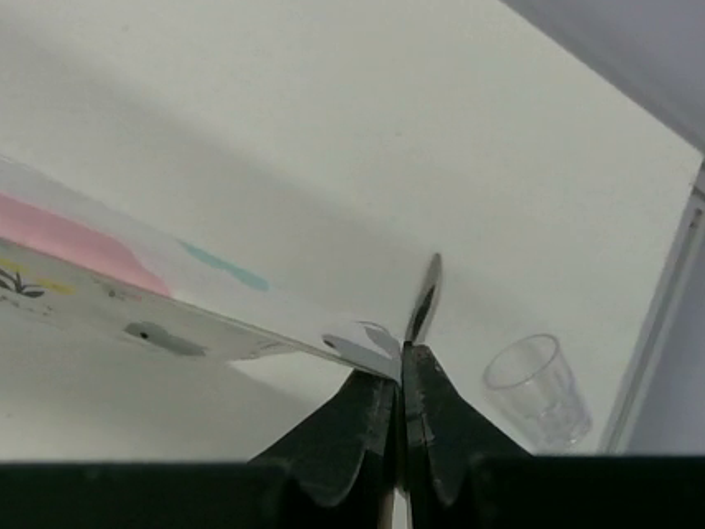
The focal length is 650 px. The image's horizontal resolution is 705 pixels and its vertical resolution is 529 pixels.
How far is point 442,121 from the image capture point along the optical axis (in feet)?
1.741

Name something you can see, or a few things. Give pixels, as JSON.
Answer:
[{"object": "glass", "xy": [537, 386]}]

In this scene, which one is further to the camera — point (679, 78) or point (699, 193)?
point (699, 193)

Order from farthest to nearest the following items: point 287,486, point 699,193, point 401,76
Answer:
point 699,193
point 401,76
point 287,486

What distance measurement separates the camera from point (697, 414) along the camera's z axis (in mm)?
511

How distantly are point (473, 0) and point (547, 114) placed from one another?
0.118m

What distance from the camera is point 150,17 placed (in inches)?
18.71

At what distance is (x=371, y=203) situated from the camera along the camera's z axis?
502 mm

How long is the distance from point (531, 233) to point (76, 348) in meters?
0.355

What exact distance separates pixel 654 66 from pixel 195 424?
0.489 metres

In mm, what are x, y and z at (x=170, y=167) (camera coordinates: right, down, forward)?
(-126, -68, 464)

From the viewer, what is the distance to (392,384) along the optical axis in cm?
11.2

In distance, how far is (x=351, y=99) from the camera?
1.675 ft

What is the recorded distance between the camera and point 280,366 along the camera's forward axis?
46.4 cm

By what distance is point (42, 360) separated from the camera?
423mm

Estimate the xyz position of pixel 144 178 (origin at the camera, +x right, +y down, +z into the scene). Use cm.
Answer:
(-14.2, -5.9, 45.7)

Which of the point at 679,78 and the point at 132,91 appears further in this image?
the point at 679,78

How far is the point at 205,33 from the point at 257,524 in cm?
49.8
